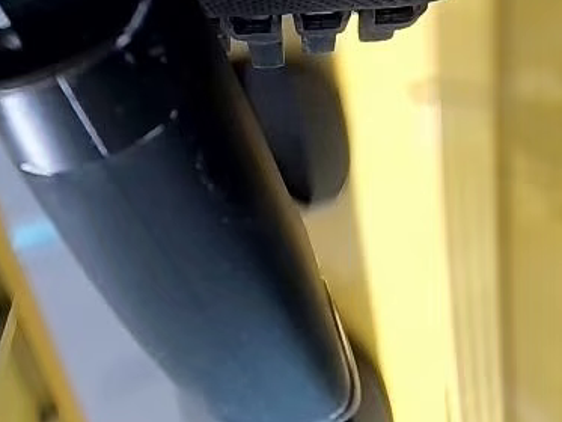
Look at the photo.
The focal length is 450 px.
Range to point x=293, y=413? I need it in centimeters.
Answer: 8.0 cm from the camera.
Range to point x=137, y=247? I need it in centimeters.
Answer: 5.6 cm from the camera.
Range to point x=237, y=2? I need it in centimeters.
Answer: 6.9 cm from the camera.
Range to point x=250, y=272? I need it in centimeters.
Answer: 6.2 cm from the camera.
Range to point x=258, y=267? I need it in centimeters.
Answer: 6.3 cm from the camera.
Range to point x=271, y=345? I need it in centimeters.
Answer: 7.0 cm from the camera.
